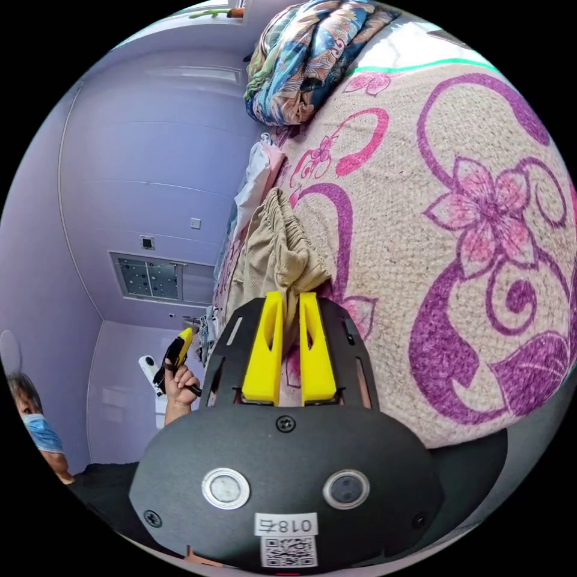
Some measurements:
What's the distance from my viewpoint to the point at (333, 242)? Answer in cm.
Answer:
Approximately 14.1 centimetres
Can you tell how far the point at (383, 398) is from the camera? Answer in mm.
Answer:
Approximately 79 millimetres
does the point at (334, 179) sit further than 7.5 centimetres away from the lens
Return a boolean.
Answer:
True
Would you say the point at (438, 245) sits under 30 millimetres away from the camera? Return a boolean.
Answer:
False
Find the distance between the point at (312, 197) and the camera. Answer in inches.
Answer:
Approximately 7.3 inches
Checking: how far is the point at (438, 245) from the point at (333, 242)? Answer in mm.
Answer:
Approximately 88 millimetres
